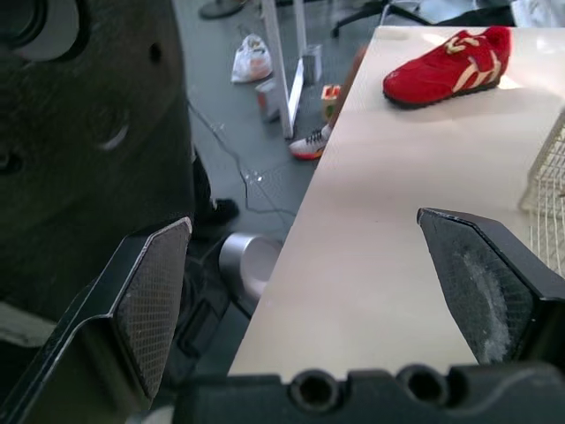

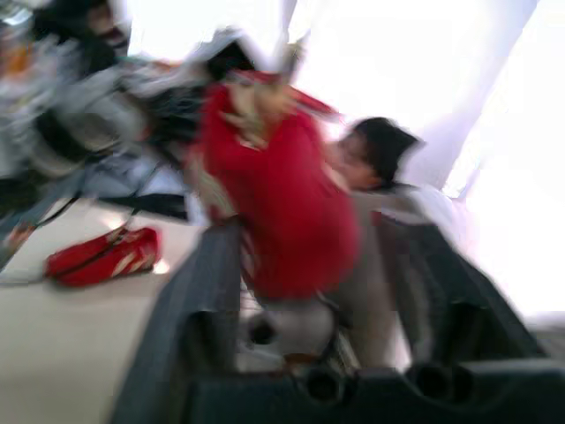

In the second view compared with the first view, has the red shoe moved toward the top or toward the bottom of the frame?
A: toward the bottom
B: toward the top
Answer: A: toward the bottom
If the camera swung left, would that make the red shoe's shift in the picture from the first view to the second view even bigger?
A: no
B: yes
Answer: A: no
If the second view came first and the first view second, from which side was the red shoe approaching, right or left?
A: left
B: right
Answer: A: left
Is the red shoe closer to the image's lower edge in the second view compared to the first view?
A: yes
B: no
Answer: A: yes
